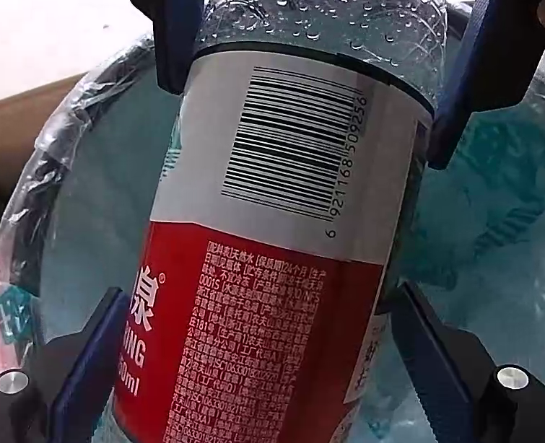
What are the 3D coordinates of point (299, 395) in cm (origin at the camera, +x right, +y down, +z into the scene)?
(0.5, 3.4, 8.2)

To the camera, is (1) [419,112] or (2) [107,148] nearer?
(1) [419,112]

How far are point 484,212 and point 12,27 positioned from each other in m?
0.46

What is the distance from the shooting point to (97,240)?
213 millimetres

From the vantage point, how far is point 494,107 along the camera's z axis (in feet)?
0.27

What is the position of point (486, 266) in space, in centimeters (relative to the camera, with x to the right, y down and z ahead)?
(11.9, 2.7, 22.6)

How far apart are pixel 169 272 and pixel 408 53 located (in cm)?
6.6

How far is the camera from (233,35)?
8.5cm

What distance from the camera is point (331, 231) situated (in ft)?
0.26

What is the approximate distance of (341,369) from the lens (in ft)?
0.28

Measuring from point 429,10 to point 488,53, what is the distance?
2.4 centimetres

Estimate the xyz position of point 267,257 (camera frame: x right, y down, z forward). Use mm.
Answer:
(-1, 6, 80)

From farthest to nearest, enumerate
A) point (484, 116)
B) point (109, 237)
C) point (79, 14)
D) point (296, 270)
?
point (79, 14) → point (109, 237) → point (484, 116) → point (296, 270)

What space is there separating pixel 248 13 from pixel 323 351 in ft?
0.23

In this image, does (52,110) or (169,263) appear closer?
(169,263)

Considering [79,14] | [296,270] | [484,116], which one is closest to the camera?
[296,270]

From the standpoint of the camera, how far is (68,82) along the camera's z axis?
333 mm

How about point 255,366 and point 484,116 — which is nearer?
point 255,366

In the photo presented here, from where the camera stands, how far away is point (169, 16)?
0.301 ft

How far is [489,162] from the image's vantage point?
7.64 inches

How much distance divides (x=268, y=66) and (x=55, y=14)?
1.285 ft

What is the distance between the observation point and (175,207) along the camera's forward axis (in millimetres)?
87
